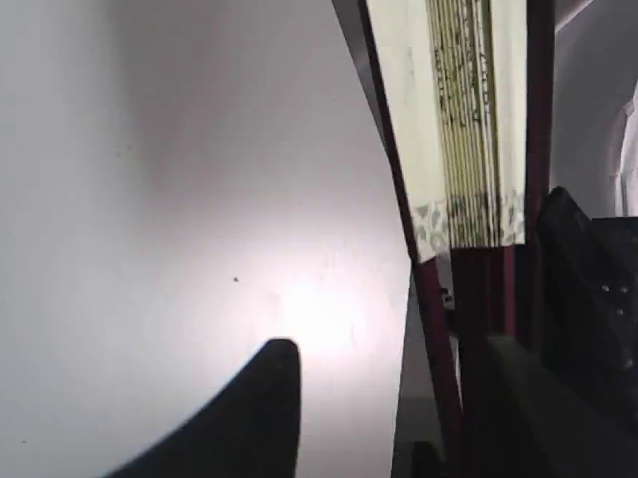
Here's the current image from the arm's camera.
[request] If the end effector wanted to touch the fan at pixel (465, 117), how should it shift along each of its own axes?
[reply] 27 mm to the right; 27 mm up; 123 mm forward
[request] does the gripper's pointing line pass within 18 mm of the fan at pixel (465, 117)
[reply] nope
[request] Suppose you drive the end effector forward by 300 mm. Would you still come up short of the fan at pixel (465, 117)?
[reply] nope
